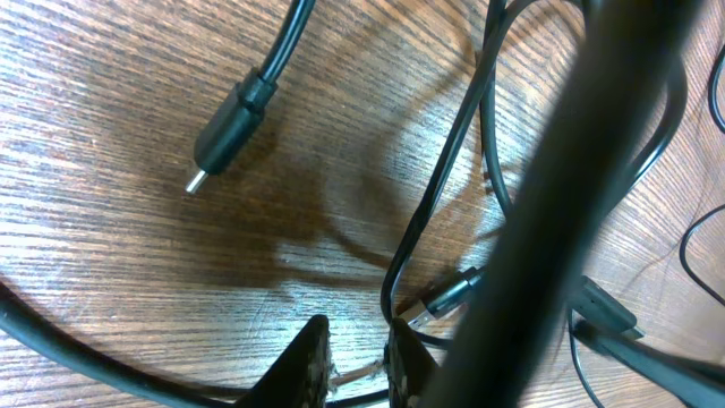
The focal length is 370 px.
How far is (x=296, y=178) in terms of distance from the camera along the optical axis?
0.09 metres

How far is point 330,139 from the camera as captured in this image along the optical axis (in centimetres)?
9.4

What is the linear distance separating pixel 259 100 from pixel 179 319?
0.192 feet

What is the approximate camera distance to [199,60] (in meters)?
0.07

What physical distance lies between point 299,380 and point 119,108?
0.198ft

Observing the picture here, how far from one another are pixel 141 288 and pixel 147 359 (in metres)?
0.02

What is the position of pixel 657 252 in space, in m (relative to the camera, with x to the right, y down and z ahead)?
(0.218, 0.035, 0.269)

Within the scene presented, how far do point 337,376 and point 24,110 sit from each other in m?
0.11

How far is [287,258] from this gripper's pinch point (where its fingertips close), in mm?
28

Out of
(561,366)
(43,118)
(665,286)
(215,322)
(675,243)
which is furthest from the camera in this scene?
(665,286)

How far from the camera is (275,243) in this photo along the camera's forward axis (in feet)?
0.32

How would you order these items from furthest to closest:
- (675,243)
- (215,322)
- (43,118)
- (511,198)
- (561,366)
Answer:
(675,243) > (561,366) > (511,198) > (215,322) > (43,118)

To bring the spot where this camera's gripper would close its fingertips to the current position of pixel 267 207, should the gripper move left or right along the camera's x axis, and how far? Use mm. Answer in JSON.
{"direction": "left", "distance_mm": 23}

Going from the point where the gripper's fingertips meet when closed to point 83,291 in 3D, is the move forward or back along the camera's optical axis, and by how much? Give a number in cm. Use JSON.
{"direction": "back", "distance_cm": 1.9}

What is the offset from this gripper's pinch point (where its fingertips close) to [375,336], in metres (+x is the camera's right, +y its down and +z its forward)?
(0.005, 0.013, 0.037)

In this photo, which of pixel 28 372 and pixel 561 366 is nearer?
pixel 28 372

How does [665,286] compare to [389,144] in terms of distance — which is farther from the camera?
[665,286]

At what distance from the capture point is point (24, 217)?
0.07 m

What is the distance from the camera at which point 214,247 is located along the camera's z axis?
88 millimetres

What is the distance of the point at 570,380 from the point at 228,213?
291mm

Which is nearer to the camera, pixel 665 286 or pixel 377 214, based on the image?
pixel 377 214

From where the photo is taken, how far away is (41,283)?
7.2 cm

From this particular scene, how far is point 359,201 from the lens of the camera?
106 mm

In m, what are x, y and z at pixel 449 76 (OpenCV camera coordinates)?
(0.025, -0.038, 0.107)

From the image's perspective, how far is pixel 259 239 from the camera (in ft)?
0.31

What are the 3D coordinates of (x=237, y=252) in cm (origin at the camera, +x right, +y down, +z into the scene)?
(-3.1, 1.2, 9.2)

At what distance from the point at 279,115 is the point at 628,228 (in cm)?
22.9
